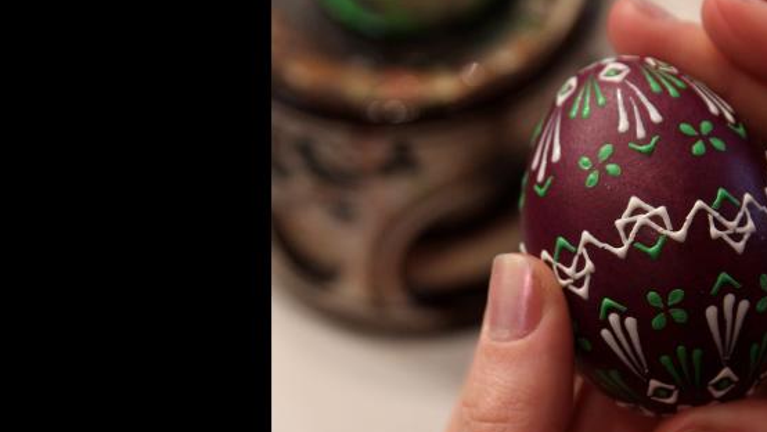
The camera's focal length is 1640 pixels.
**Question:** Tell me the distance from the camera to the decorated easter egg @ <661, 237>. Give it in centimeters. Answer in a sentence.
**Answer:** Along the camera's viewing axis, the decorated easter egg @ <661, 237> is 25.2 centimetres out.

